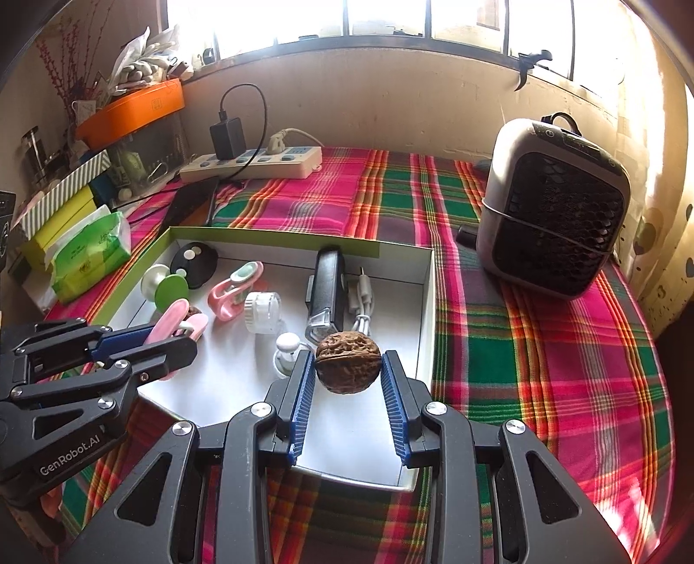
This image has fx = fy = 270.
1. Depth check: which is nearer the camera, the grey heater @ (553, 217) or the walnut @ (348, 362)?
walnut
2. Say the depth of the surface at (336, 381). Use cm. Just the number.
11.0
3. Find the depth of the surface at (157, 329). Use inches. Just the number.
4.8
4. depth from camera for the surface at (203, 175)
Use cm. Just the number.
36.8
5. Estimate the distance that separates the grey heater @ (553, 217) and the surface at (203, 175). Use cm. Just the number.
46.5
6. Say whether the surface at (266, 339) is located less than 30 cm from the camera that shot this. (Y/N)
Y
